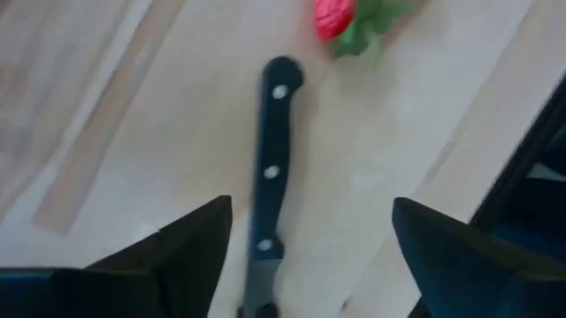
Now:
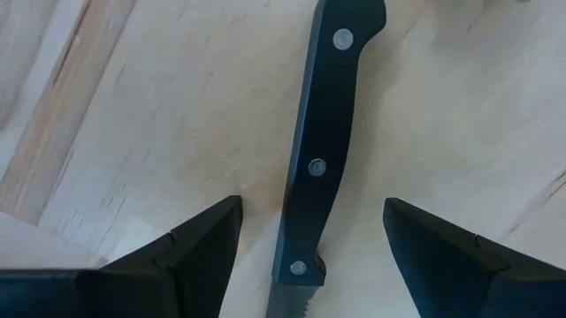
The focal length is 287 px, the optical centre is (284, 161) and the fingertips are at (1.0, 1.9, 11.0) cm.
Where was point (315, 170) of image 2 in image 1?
[270, 174]
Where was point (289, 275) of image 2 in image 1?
[259, 251]
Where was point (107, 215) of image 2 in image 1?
[121, 222]
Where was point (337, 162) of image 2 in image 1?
[283, 168]
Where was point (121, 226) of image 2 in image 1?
[132, 230]
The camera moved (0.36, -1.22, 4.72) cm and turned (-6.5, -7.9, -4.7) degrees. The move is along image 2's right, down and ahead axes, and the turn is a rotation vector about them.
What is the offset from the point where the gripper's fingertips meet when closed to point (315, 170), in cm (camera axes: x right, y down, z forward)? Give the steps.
Same point in image 1: (270, 174)
Lens distortion: small
With the camera's turn undone = (270, 174) rotated by (6.5, 7.9, 4.7) degrees = (310, 142)
Shift in y = 142 - 170 = -28 px
Pixels from centre = 142 - 161 = -19 px
Depth = (focal length × move down - pixels from centre × move ahead) / shift = (287 × (-1.22) - (-19) × 4.72) / (-28) = (-350.14 - (-89.68)) / (-28) = -260.46 / (-28) = 9.3 cm
Right of the camera = (x - centre x) × depth / focal length = (315 - 284) × 9.3 / 287 = 1.0 cm
Down from the camera = (y - centre y) × depth / focal length = (170 - 161) × 9.3 / 287 = 0.3 cm
From the fingertips = (right, down, depth) - fingertips = (1.0, 0.3, 9.3) - (1.0, 1.9, 11.0) = (0.0, -1.6, -1.7) cm
Between the fingers? no
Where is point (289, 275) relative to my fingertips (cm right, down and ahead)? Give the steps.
Same point in image 1: (259, 251)
Lens distortion: small
With the camera's turn undone = (259, 251) rotated by (6.5, 7.9, 4.7) degrees = (293, 215)
Shift in y = 215 - 275 = -60 px
Pixels from centre = 215 - 161 = 54 px
Depth = (focal length × move down - pixels from centre × move ahead) / shift = (287 × (-1.22) - 54 × 4.72) / (-60) = (-350.14 - 254.88) / (-60) = -605.02 / (-60) = 10.1 cm
Right of the camera = (x - centre x) × depth / focal length = (289 - 284) × 10.1 / 287 = 0.2 cm
Down from the camera = (y - centre y) × depth / focal length = (275 - 161) × 10.1 / 287 = 4.0 cm
From the fingertips = (right, down, depth) - fingertips = (0.2, 4.0, 10.1) - (1.0, 1.9, 11.0) = (-0.8, 2.1, -0.9) cm
Between the fingers? maybe
